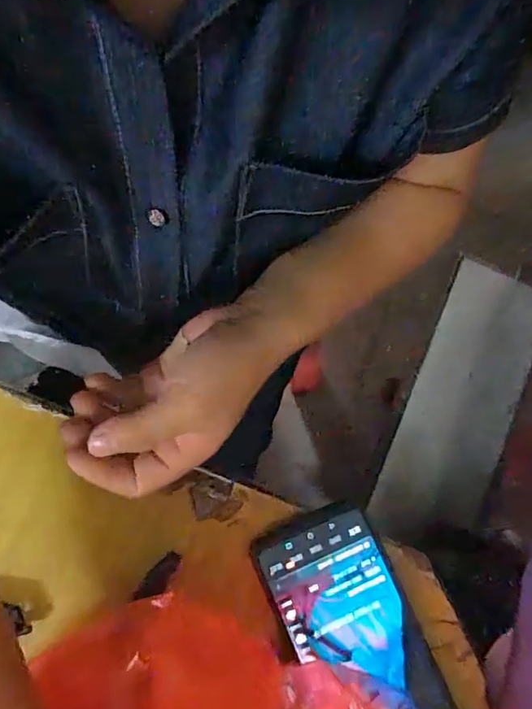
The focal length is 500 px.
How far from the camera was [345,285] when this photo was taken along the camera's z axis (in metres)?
0.31

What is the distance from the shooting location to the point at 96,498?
1.071 feet

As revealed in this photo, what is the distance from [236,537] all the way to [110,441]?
12.2 centimetres

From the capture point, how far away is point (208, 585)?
0.31 meters

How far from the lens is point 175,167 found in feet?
0.78

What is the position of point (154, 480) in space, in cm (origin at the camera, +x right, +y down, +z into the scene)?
(-5.7, 6.4, 25.6)

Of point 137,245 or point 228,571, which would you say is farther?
point 228,571

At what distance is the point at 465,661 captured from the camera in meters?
0.31

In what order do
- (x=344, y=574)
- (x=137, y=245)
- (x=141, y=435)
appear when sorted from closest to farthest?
(x=141, y=435), (x=137, y=245), (x=344, y=574)

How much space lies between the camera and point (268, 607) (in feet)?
0.98

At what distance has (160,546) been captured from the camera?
32.0 cm

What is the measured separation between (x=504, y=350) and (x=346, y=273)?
16.31 inches

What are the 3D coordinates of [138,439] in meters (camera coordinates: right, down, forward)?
(-0.060, 0.040, 0.239)

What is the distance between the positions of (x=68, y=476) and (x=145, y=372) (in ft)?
0.32

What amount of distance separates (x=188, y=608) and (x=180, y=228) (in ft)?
0.73

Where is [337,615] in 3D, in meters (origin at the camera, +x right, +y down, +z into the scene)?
(0.044, 0.159, 0.301)

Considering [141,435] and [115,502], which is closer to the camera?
[141,435]

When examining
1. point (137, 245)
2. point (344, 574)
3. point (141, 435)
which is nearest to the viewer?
point (141, 435)

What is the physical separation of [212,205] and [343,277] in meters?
0.10

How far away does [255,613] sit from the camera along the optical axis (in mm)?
298

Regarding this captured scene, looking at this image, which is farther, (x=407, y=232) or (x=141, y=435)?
(x=407, y=232)

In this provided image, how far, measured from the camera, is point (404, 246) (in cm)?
32.9

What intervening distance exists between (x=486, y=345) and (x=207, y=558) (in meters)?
0.48
